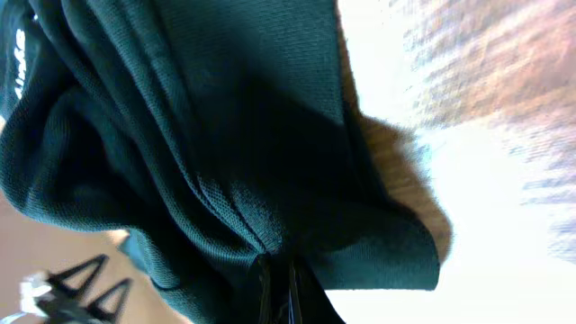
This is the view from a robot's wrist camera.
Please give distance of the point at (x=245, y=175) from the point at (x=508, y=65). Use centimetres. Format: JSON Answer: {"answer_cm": 8.4}
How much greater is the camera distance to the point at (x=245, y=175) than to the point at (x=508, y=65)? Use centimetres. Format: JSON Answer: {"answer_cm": 5.1}
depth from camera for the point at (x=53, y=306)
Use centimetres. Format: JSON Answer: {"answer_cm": 40.1}
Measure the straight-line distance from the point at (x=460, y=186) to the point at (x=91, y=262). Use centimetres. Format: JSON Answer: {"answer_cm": 54.5}
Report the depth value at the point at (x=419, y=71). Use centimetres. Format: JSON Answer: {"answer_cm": 7.2}
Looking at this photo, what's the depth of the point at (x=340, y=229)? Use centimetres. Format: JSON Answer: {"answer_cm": 10.3}
